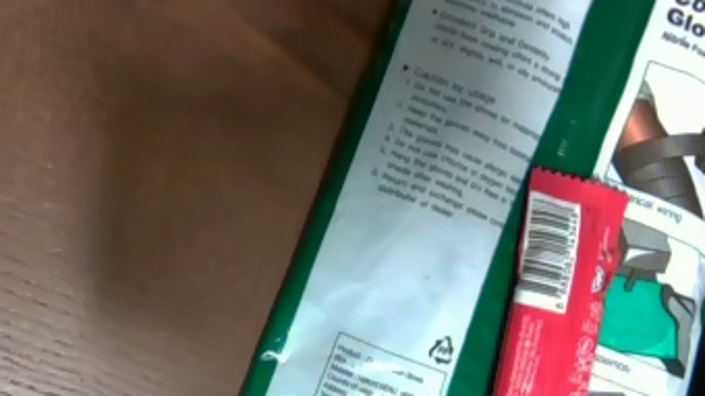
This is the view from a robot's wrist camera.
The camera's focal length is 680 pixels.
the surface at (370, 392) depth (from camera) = 0.19 meters
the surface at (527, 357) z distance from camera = 0.20 meters
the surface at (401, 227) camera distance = 0.20 meters
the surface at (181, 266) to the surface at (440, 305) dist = 0.08 meters
